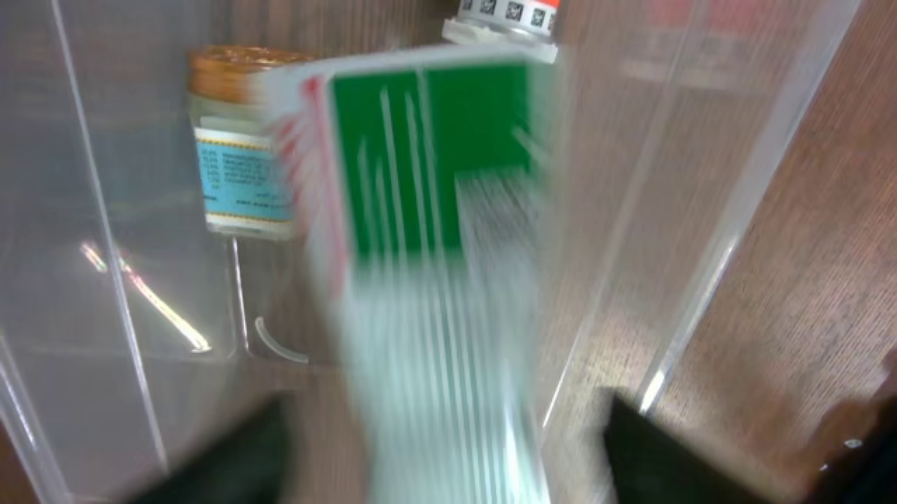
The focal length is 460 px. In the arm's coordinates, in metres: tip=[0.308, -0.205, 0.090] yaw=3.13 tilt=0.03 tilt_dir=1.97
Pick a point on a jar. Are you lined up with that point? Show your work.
Jar: pixel (241, 140)
Spot straight below the gripper: (446, 219)
Offset right in the image ≈ -0.057 m
Offset up in the image ≈ 0.043 m
Image right, in the arm's axes = (cos(yaw), sin(yaw)) = (cos(3.13), sin(3.13)) = (-1.000, 0.012)
Image up, in the arm's axes = (-sin(yaw), cos(yaw)) = (-0.012, -1.000)
Move = offset right · image right + offset up · image up = -0.057 · (-1.000, 0.012) + 0.043 · (-0.012, -1.000) = (0.056, -0.044) m
New position = tip + move = (0.308, -0.205) + (0.056, -0.044) = (0.364, -0.249) m
Length of the move = √(0.056² + (-0.044)²) = 0.071 m
Lined up (within 0.02 m)? 0.071 ≥ 0.02, so no
